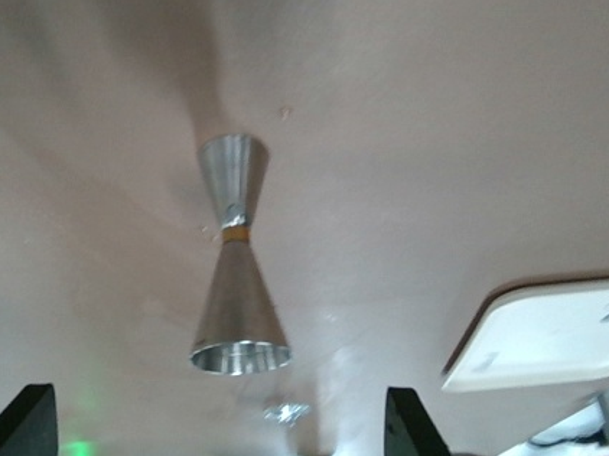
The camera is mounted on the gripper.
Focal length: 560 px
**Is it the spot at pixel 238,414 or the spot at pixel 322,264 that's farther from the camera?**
spot at pixel 238,414

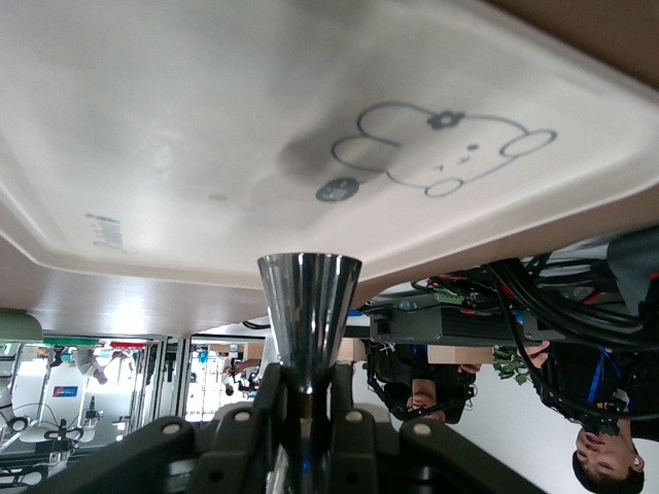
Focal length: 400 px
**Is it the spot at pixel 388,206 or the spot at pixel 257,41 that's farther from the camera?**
spot at pixel 388,206

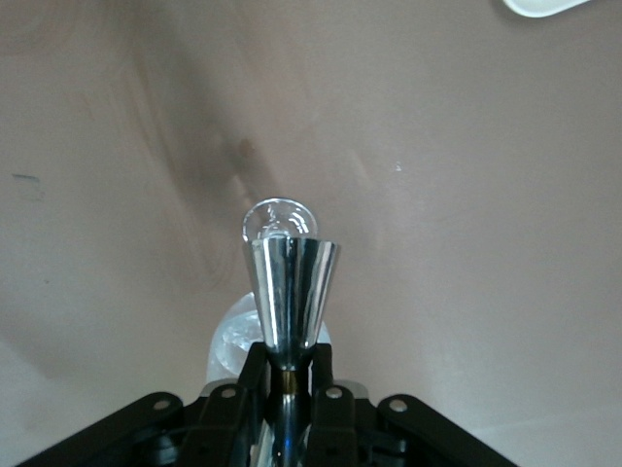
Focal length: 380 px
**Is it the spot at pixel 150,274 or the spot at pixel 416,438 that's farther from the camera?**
spot at pixel 150,274

